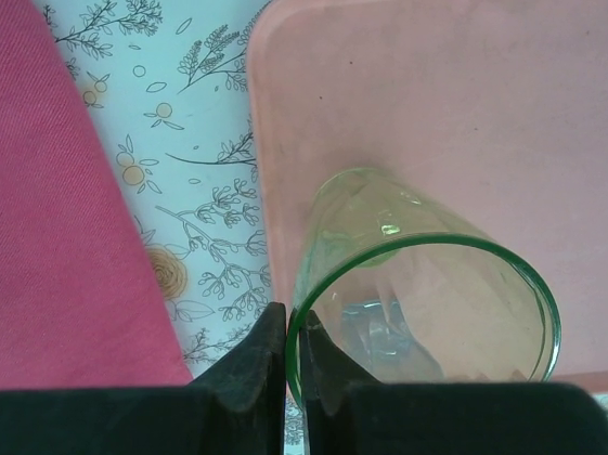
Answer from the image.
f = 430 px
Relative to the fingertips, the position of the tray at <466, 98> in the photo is higher.
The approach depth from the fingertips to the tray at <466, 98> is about 0.13 m.
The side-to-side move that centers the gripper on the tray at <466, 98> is 0.09 m right.
